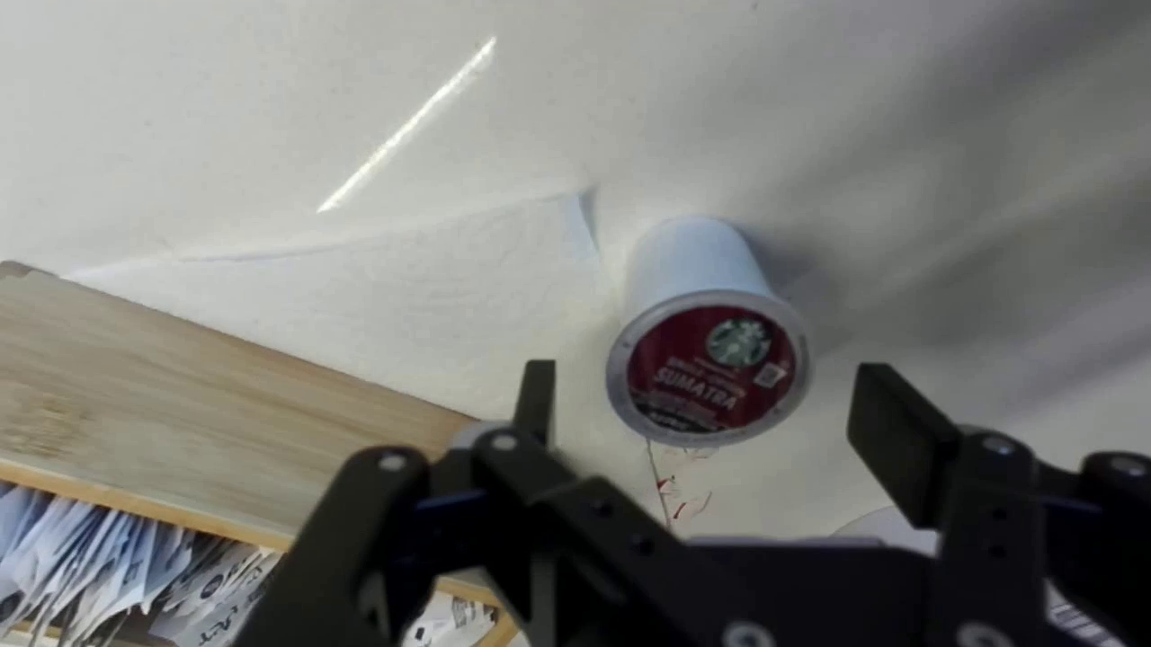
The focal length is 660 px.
Measured across, the white container at (709, 358) comes to 44 mm.
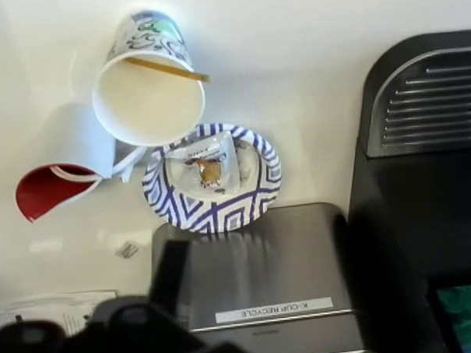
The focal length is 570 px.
Measured across, the patterned bowl at (202, 216) comes to 149 mm.
